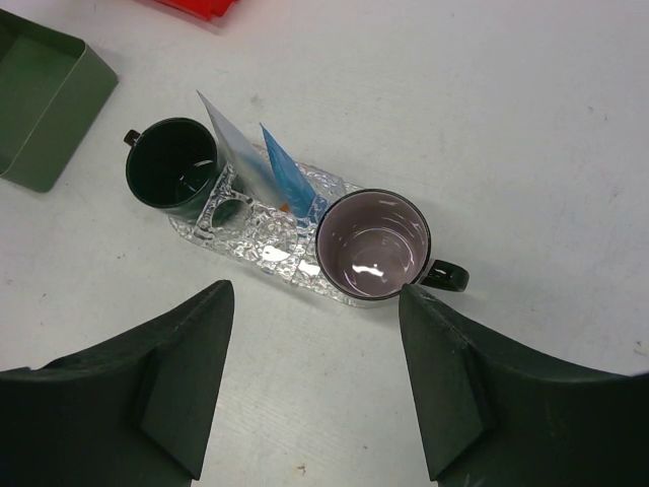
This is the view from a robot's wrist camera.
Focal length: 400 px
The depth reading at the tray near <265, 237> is thirty-seven centimetres.
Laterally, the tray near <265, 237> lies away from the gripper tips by five centimetres to the left.
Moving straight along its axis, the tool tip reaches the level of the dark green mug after twenty-five centimetres.
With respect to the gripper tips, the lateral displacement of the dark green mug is fifteen centimetres to the left.
